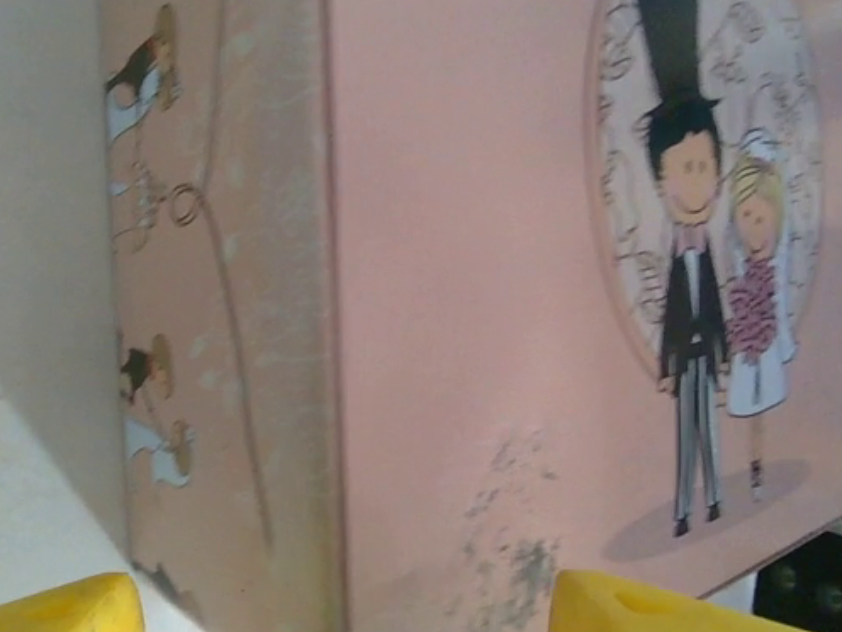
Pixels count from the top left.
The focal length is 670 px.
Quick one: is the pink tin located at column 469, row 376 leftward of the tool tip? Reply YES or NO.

NO

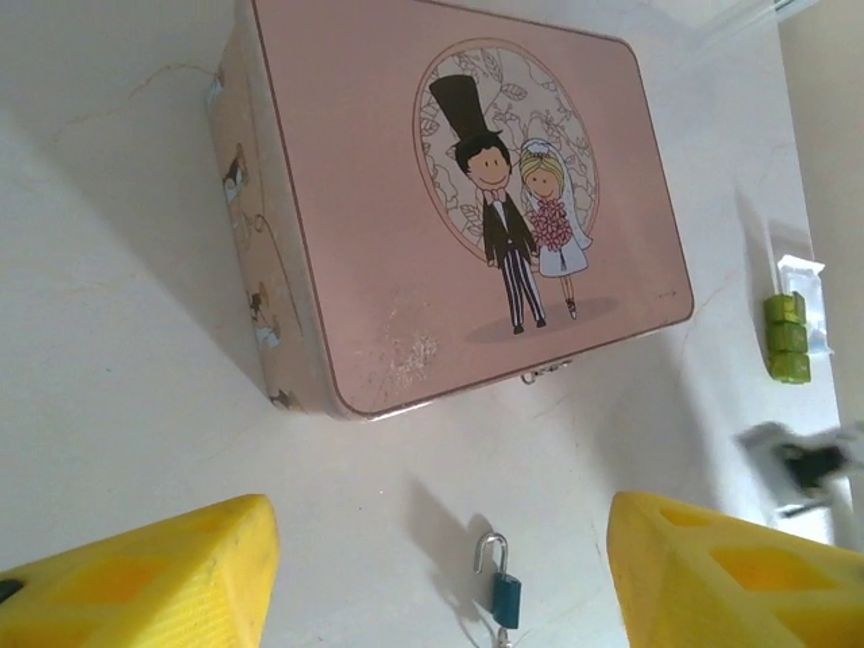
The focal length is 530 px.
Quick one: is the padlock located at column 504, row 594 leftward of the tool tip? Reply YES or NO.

NO

